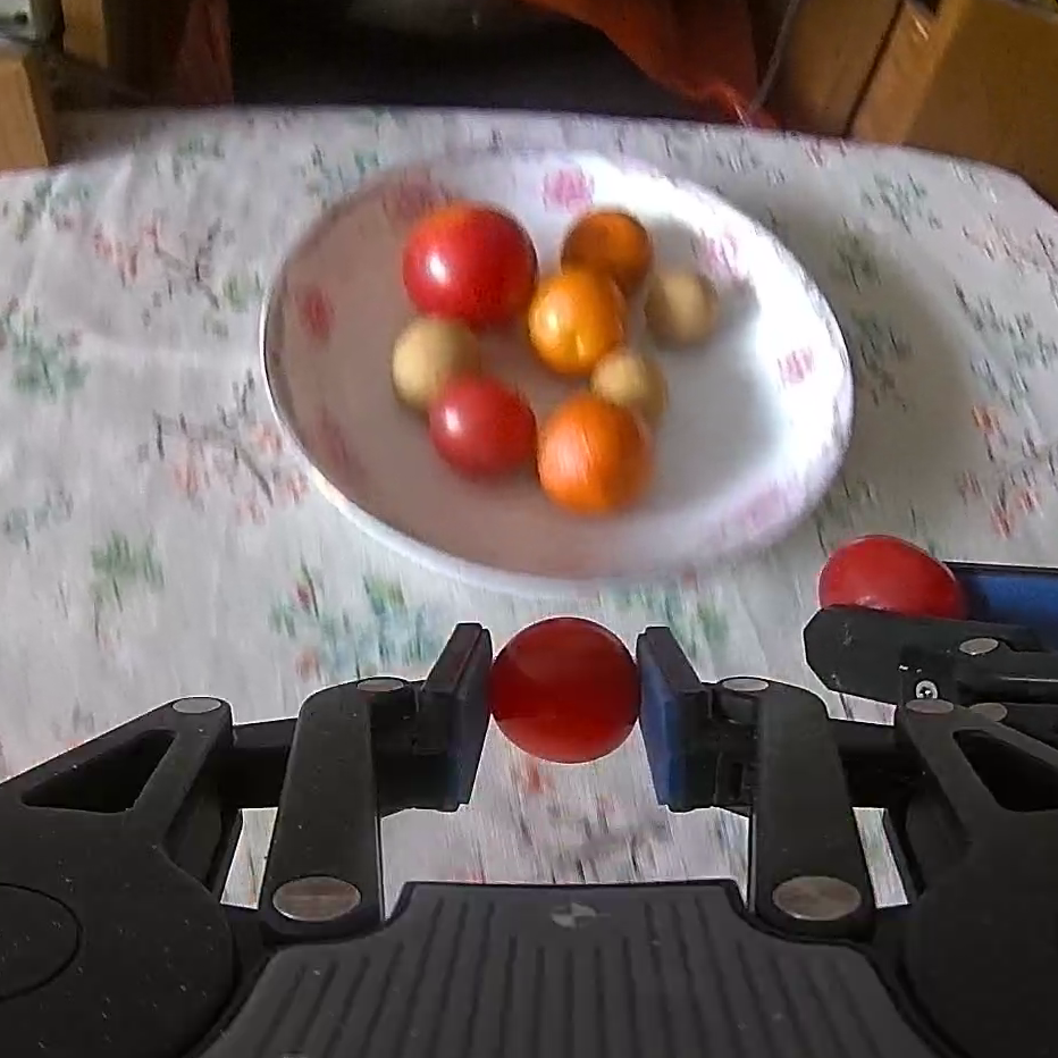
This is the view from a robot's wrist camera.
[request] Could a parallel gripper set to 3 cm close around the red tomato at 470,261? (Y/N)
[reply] N
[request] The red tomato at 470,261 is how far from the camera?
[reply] around 25.6 cm
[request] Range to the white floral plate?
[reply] around 27.2 cm
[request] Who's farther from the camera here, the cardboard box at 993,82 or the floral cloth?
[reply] the cardboard box
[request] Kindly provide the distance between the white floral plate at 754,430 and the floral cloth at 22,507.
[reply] around 23.4 cm
